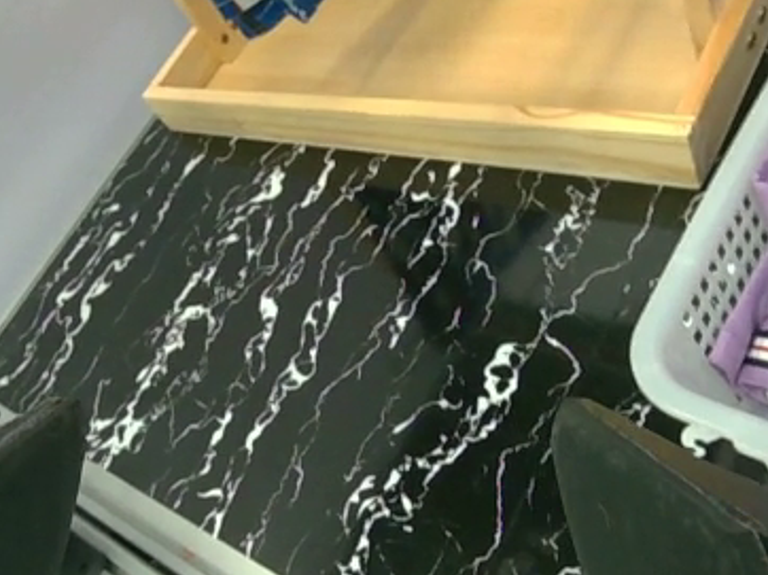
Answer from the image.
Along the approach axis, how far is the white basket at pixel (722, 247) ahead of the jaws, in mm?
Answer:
203 mm.
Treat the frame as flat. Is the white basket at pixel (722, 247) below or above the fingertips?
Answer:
Above.
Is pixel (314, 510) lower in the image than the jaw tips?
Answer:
Yes.
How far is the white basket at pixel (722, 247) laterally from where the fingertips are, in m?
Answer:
0.198 m to the right.
